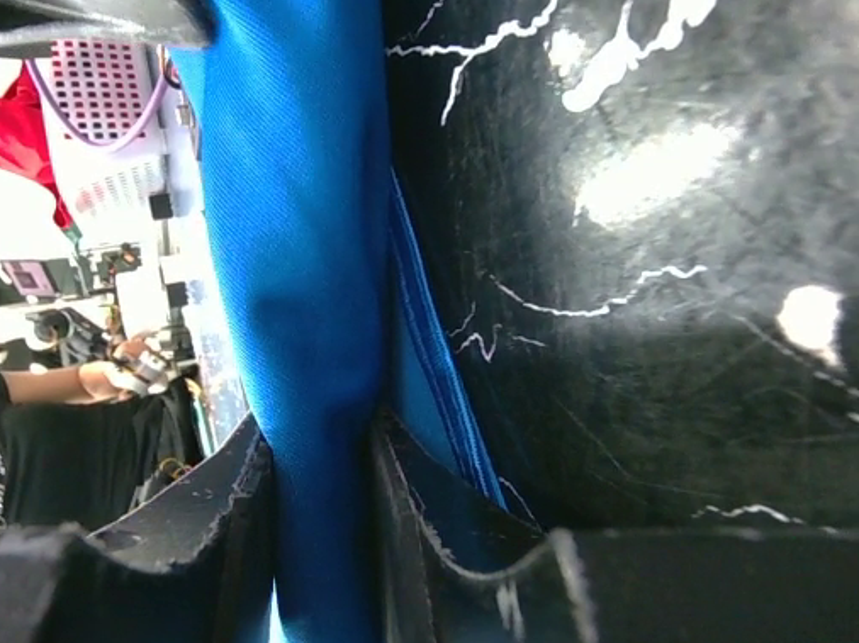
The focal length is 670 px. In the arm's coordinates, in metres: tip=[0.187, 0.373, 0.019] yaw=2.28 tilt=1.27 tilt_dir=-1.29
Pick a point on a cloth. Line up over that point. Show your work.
Cloth: pixel (325, 336)
Where the gripper would land: (386, 400)
Error right in the image ~ 0.022 m, ignoring height (the point only appears left of the landing spot because of the viewpoint)
Error up in the image ~ 0.032 m
Image right, in the arm's axes = (cos(yaw), sin(yaw)) = (cos(2.28), sin(2.28)) = (-0.651, 0.759)
Image up, in the arm's axes = (-sin(yaw), cos(yaw)) = (-0.759, -0.651)
Move = error right * image right + error up * image up = 0.022 * (-0.651, 0.759) + 0.032 * (-0.759, -0.651) = (-0.039, -0.004) m
Goal = tip + move = (0.187, 0.373) + (-0.039, -0.004) = (0.148, 0.369) m
Length of the move = sqrt((-0.039)**2 + (-0.004)**2) = 0.039 m
Lined up before the move (within 0.02 m)? 0.039 >= 0.02, so no
